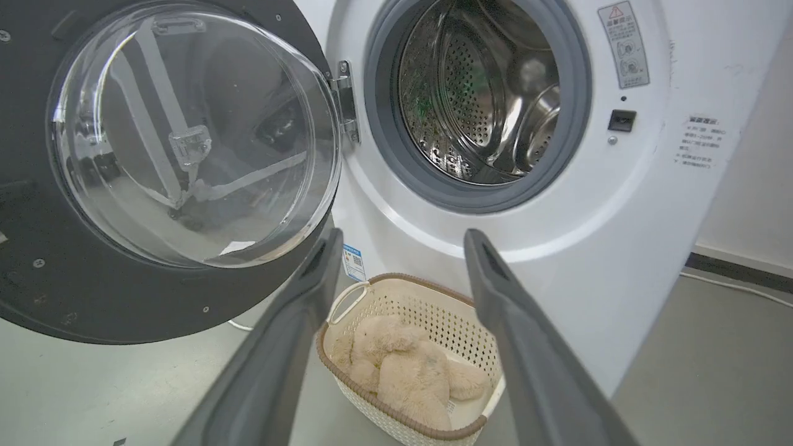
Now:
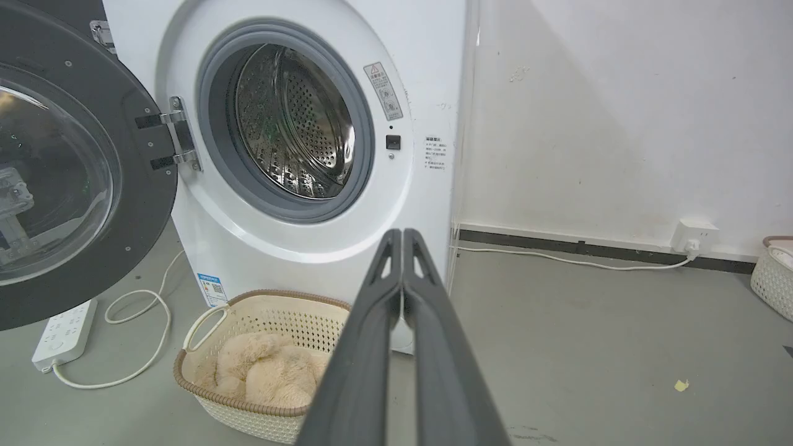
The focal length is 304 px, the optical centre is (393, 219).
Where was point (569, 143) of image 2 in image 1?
out of view
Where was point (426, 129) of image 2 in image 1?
[694, 104]
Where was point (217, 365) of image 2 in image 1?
[353, 342]
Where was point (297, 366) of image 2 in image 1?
[434, 370]
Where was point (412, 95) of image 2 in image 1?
[684, 49]
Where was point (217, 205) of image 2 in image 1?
[369, 180]
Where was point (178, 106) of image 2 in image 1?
[345, 72]
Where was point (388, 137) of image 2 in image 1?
[614, 113]
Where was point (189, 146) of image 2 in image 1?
[351, 115]
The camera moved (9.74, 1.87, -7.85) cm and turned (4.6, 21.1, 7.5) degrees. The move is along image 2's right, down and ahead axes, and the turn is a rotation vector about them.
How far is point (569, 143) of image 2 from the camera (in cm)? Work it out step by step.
Same point in image 1: out of view, so can't triangulate
Depth ≈ 85.8 cm
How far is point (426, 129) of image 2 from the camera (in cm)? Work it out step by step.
Same point in image 1: (694, 104)
Lens distortion: too large to triangulate
Depth ≈ 42.0 cm
